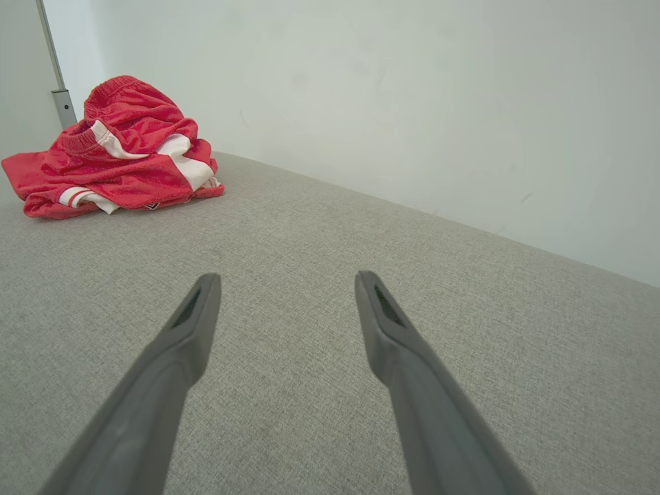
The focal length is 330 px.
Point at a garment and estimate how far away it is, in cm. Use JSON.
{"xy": [129, 160], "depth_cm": 35.7}
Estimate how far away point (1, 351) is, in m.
0.230
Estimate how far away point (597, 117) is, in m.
0.416
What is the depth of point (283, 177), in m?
0.486
